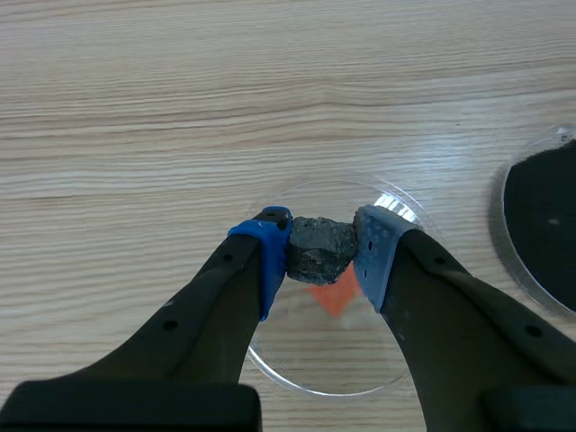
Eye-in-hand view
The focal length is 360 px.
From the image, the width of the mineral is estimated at 2.7 centimetres.
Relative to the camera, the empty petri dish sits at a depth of 14.4 centimetres.
